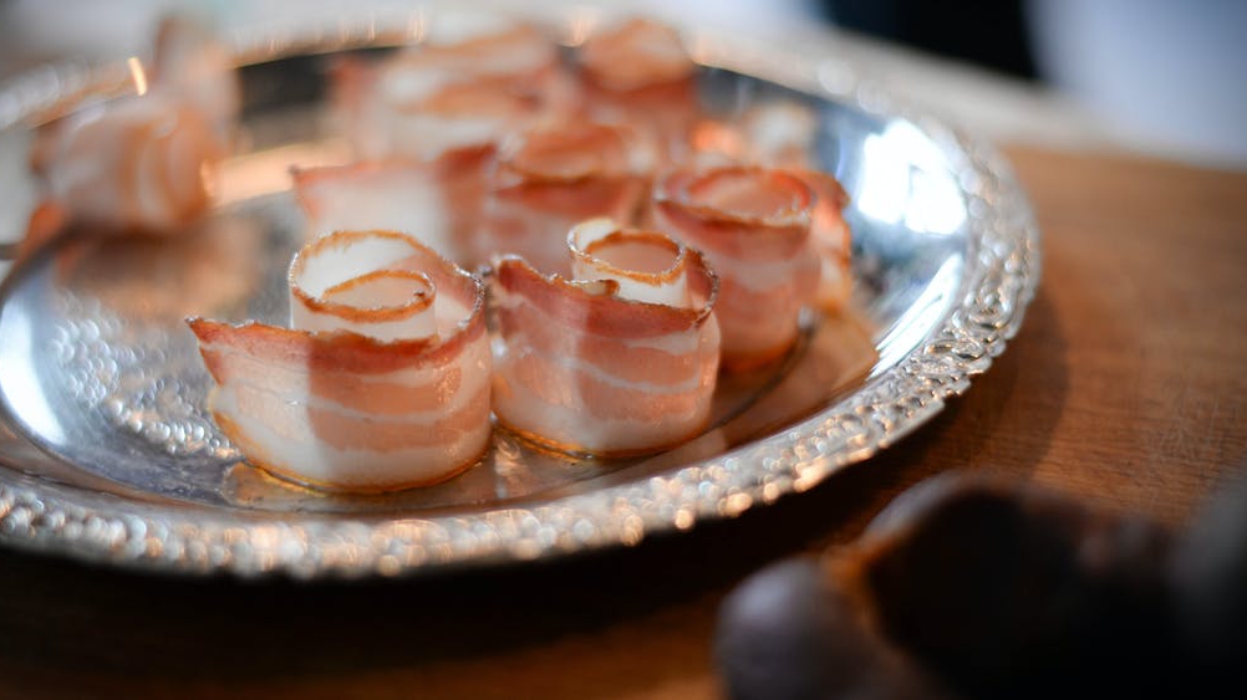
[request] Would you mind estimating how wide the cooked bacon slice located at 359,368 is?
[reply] 60 millimeters.
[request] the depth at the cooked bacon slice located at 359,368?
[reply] 326 millimeters.
